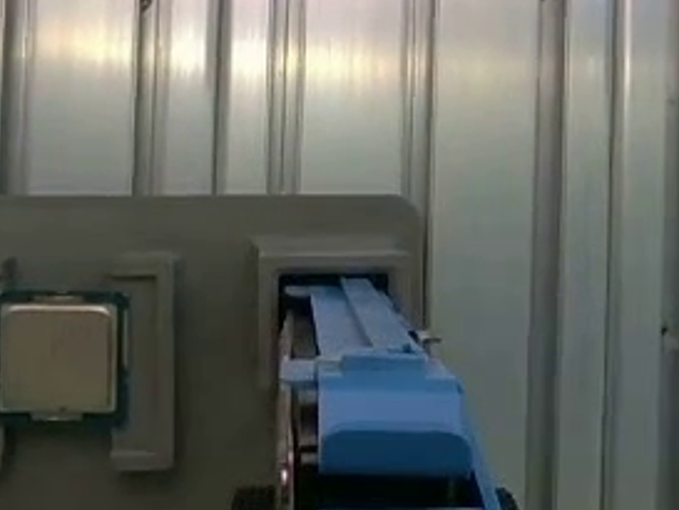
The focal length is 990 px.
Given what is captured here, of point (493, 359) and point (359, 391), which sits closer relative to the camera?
point (359, 391)

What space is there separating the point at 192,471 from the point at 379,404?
0.178 metres

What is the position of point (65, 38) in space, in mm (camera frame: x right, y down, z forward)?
(-81, -64, 286)

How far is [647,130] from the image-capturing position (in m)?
0.300

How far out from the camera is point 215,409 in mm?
286

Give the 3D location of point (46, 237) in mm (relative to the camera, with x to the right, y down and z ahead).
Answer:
(-84, -5, 280)

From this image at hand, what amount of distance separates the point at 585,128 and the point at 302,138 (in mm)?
86

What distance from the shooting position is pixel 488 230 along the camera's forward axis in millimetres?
298

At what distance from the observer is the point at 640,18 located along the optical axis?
298mm

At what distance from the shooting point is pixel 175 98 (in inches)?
11.37

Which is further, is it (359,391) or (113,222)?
(113,222)

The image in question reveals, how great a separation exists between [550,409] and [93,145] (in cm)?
15.8

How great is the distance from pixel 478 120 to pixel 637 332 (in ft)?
0.262

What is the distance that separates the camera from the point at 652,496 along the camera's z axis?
307 mm

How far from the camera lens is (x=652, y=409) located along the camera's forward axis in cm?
30.6

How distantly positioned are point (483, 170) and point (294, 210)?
0.192 feet

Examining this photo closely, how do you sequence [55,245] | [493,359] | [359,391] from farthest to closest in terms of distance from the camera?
[493,359] > [55,245] > [359,391]

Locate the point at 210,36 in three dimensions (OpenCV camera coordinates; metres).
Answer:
(-0.039, -0.065, 0.289)

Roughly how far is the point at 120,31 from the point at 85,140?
0.112 feet

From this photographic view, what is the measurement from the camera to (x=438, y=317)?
298 millimetres

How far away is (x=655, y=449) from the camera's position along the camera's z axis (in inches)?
12.06

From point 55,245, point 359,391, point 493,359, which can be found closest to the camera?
point 359,391
